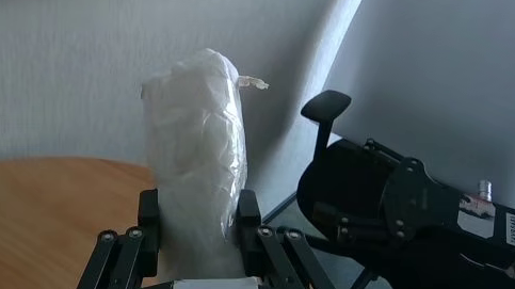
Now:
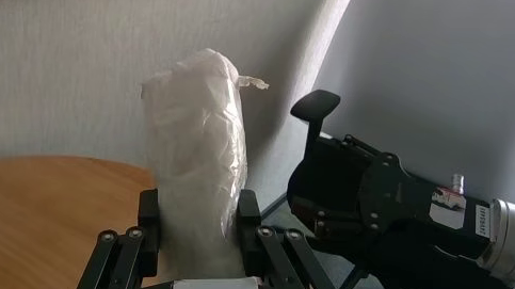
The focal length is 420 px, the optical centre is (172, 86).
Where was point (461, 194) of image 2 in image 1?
[489, 201]
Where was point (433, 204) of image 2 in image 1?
[461, 211]
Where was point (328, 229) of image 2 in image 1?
[352, 236]
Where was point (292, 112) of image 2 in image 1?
[302, 113]
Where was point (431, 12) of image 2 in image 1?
[445, 12]
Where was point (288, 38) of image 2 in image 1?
[299, 38]
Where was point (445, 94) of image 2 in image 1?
[458, 95]
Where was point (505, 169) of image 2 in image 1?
out of view
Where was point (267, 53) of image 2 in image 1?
[277, 53]
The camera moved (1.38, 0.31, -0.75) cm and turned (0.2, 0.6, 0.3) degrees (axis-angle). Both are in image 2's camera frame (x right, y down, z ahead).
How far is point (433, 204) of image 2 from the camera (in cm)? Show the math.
In image 1: (461, 211)
Lens distortion: small
With the camera's turn undone = (461, 211) rotated by (-0.2, -0.6, -0.3) degrees = (456, 210)
Shift in x = 456 - 433 = 23 px
Pixels from centre = 456 - 172 = 284 px
Depth = (focal length * move right - pixels from centre * move ahead) / shift = (420 * 1.38 - 284 * (-0.75)) / 23 = (579.6 - (-213)) / 23 = 792.6 / 23 = 34.5 cm
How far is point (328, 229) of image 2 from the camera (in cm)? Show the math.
In image 1: (352, 236)
Lens distortion: small
With the camera's turn undone = (352, 236) rotated by (-0.2, -0.6, -0.3) degrees = (348, 236)
Shift in x = 348 - 328 = 20 px
Pixels from centre = 348 - 172 = 176 px
Depth = (focal length * move right - pixels from centre * move ahead) / shift = (420 * 1.38 - 176 * (-0.75)) / 20 = (579.6 - (-132)) / 20 = 711.6 / 20 = 35.6 cm
